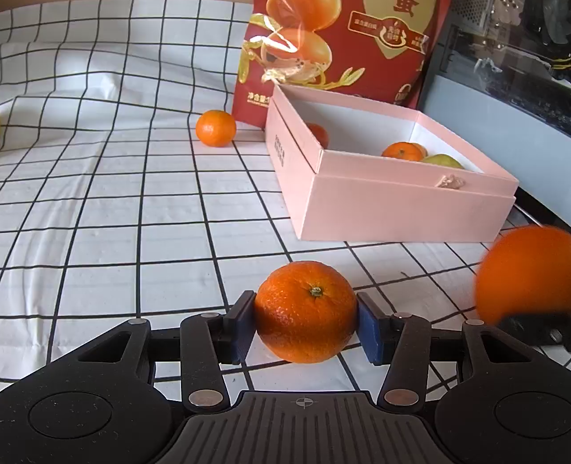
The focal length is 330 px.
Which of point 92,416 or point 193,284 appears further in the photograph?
point 193,284

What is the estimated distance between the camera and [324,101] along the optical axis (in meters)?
0.363

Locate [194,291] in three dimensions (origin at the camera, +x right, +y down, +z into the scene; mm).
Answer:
(-50, 33, 176)

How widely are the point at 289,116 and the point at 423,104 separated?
0.299 metres

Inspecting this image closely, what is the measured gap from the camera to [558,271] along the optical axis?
130 mm

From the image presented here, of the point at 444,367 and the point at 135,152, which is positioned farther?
the point at 135,152

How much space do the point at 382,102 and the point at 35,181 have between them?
401 millimetres

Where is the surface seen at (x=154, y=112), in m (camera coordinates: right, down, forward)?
(-0.159, -0.142, 0.360)

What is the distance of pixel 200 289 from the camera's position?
0.587ft

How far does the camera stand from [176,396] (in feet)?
0.405

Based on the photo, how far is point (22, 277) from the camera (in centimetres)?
15.1

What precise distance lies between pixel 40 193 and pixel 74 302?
0.130m

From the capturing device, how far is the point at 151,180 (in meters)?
0.262

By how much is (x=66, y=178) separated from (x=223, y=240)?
0.160m

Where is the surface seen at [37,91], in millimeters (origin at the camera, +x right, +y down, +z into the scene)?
(-309, -168, 297)

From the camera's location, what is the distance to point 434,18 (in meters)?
0.343

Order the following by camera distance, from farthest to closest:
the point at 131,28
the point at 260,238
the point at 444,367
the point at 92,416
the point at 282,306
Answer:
the point at 131,28, the point at 260,238, the point at 444,367, the point at 282,306, the point at 92,416

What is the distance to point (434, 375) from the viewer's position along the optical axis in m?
0.151

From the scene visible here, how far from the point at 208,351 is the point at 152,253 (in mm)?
131

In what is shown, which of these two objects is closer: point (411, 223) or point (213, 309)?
point (213, 309)

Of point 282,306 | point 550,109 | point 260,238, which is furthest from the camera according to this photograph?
point 550,109

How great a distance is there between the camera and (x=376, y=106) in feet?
1.239

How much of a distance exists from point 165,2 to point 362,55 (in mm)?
270
